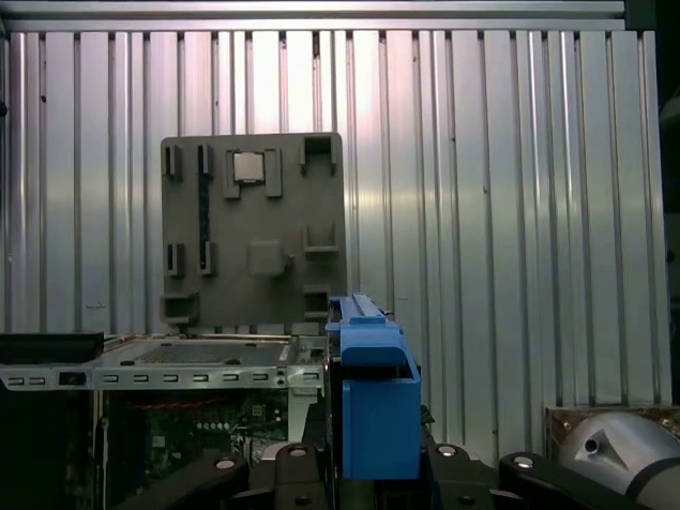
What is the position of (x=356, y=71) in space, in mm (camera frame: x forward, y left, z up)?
(509, -19, 219)

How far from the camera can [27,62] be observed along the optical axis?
1.619 ft

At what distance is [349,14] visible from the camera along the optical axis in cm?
51.0

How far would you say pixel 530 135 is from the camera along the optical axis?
0.515 meters

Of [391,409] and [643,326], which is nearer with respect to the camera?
[391,409]

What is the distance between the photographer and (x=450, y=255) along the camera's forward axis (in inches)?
19.82

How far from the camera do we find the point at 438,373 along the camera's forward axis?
49.7cm

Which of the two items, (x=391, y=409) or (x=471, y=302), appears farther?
(x=471, y=302)

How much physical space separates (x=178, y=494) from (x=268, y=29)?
0.526 m

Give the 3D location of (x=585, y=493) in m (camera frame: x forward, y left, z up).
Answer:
(0.096, -0.056, -0.055)

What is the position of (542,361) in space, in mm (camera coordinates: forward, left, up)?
(503, -241, -127)

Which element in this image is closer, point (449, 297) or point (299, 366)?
point (299, 366)

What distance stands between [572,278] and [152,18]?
1.928 feet

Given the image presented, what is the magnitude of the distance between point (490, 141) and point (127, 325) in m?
0.478

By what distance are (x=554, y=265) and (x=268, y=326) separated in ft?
1.138

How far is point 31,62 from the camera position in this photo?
49.3cm

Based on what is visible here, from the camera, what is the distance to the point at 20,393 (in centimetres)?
37.2

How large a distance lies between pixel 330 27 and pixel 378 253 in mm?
276

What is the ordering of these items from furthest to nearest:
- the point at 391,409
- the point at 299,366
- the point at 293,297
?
the point at 293,297, the point at 299,366, the point at 391,409

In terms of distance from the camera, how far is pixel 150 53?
0.501m

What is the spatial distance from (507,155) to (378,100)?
0.553ft

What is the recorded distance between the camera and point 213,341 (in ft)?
1.383

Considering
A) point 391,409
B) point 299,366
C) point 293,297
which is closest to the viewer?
point 391,409
